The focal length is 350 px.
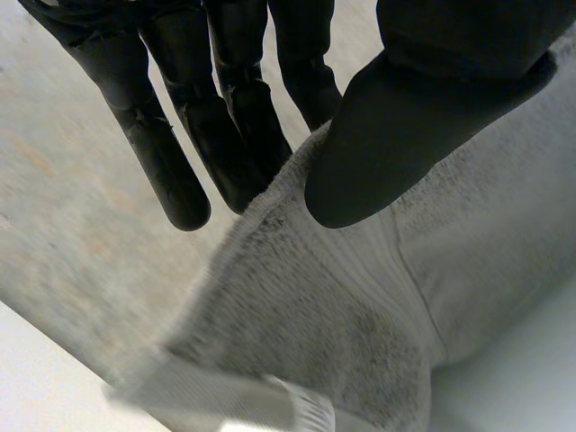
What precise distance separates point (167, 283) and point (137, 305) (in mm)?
68

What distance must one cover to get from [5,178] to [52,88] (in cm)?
17.9

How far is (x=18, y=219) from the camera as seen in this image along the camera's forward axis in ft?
2.027

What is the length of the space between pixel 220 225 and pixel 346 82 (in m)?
0.407

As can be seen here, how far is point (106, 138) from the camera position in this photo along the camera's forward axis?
0.650 metres

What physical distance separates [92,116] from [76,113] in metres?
0.026

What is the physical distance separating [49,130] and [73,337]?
1.238 feet

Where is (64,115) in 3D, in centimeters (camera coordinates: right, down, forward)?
(-40.6, -18.7, 63.3)

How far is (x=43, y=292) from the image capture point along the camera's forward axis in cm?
62.8

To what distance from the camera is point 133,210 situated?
0.661 meters

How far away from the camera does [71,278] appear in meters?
0.638

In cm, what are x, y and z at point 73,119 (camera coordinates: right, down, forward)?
(-39.1, -18.1, 63.6)

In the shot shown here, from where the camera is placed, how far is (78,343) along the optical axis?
64.1 cm

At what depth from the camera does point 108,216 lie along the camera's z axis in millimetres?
651

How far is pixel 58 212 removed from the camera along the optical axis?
63.2cm

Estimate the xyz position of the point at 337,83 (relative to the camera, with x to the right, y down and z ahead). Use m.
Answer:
(0.103, -0.290, 0.752)

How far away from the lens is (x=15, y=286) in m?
0.618

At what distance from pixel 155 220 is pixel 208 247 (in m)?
0.112
